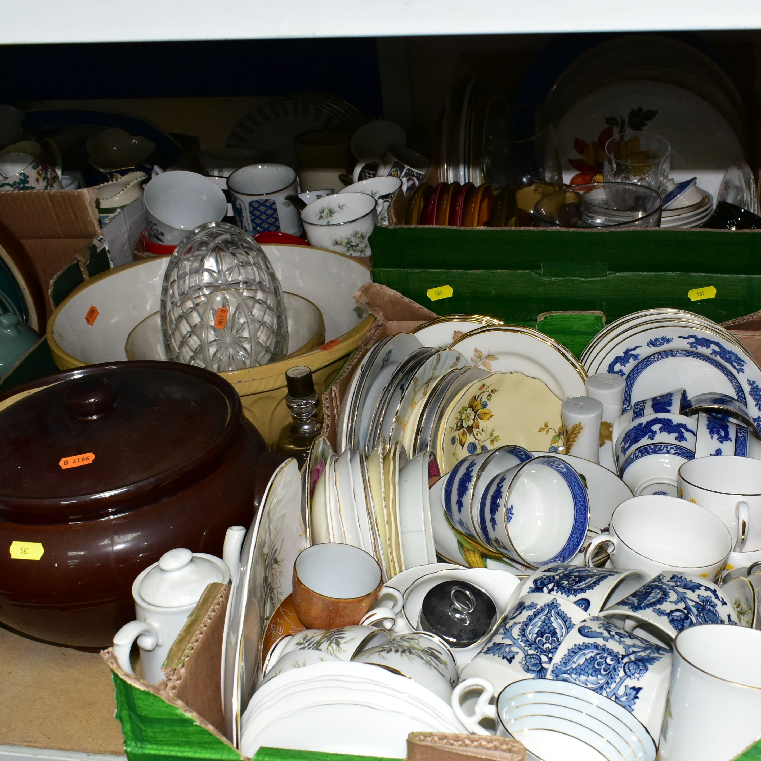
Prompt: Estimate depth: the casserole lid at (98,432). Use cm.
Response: 88.9 centimeters.

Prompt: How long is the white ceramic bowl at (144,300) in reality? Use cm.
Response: around 33.0 centimeters

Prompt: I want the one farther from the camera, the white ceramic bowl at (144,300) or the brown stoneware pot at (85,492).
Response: The white ceramic bowl is more distant.

